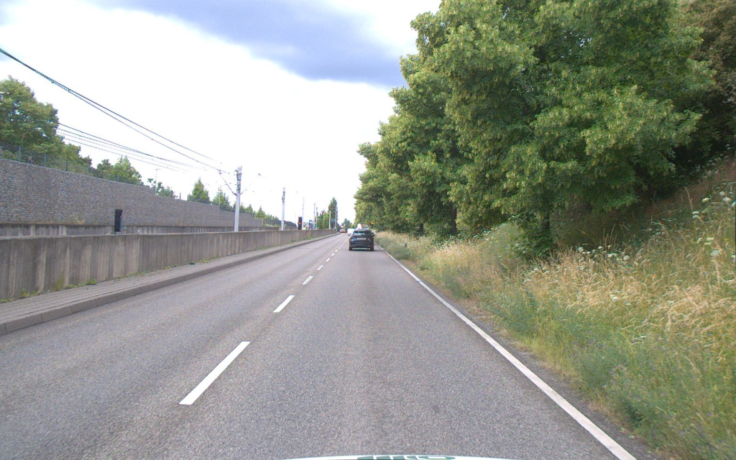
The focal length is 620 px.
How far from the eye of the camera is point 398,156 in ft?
89.9

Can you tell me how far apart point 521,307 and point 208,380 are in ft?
16.9

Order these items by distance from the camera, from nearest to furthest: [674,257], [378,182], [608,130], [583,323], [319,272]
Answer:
[583,323]
[674,257]
[608,130]
[319,272]
[378,182]

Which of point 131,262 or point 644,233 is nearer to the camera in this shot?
point 644,233

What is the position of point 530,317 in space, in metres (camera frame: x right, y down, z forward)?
(2.43, 1.35, 9.63)

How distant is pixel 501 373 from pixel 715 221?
6265 mm

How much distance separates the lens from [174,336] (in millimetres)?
8838

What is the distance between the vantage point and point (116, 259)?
49.6ft

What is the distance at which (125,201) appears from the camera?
4107 cm

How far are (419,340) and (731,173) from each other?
32.3 feet

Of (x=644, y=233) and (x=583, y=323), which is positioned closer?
(x=583, y=323)

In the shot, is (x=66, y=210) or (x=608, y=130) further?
(x=66, y=210)

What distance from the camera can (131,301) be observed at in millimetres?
12698

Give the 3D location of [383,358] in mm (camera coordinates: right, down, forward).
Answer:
(115, 1509, 7421)

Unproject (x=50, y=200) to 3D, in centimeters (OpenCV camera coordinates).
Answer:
(-1618, -125, 3093)

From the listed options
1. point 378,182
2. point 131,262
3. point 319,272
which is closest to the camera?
point 131,262

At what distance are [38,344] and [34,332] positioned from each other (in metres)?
1.12

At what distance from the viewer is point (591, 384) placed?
608 cm

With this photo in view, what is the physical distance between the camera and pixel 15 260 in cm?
1069

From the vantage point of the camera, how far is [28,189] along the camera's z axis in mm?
29026

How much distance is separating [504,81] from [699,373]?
8.65 meters

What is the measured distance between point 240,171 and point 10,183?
87.8ft

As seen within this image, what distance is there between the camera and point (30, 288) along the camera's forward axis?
36.7 feet
